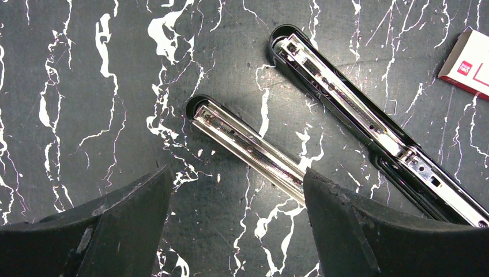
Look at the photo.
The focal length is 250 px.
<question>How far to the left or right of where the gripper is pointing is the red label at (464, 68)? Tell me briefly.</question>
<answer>Close to 7.3 in right.</answer>
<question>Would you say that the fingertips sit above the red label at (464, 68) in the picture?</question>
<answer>No.</answer>
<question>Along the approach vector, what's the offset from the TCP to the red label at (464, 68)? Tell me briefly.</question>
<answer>3.6 in in the pointing direction.</answer>
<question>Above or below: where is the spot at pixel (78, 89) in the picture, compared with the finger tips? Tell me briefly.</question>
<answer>In the picture, the spot at pixel (78, 89) is above the finger tips.</answer>
